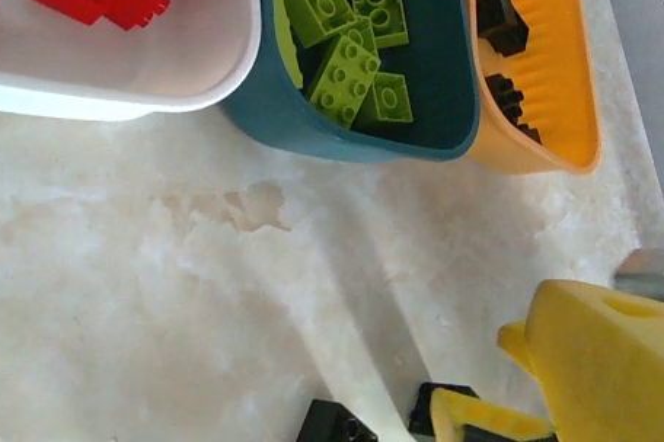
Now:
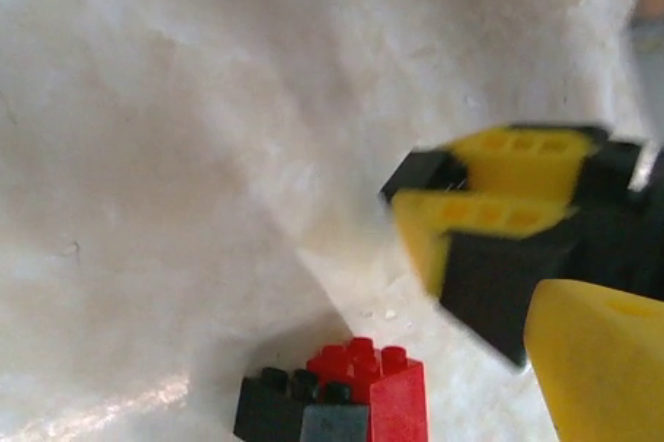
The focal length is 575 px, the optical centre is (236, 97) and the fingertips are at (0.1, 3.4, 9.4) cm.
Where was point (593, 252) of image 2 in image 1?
out of view
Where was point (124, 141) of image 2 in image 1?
[156, 356]
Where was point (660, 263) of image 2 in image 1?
out of view
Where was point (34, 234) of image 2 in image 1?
[86, 428]
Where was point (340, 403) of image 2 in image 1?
out of view
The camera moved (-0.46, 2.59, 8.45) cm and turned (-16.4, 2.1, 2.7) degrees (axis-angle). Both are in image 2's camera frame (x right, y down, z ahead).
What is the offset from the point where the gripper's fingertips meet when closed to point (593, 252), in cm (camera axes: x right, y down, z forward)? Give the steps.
Match in image 1: out of view, so can't triangulate
Depth ≈ 16.3 cm
Right of the camera ≈ 10.3 cm
Down from the camera ≈ 4.4 cm
From the fingertips = (right, down, depth) - fingertips = (10.3, 4.4, 16.3) - (0.1, 3.4, 9.4) = (10.2, 1.0, 6.9) cm
Would closing now pinch that exact spot? no
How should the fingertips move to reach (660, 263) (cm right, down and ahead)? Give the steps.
Match in image 1: out of view, so can't triangulate
Depth ≈ 16.0 cm
Right of the camera ≈ 12.0 cm
Down from the camera ≈ 4.7 cm
From the fingertips = (right, down, depth) - fingertips = (12.0, 4.7, 16.0) - (0.1, 3.4, 9.4) = (11.9, 1.3, 6.6) cm
Would closing now pinch that exact spot? no
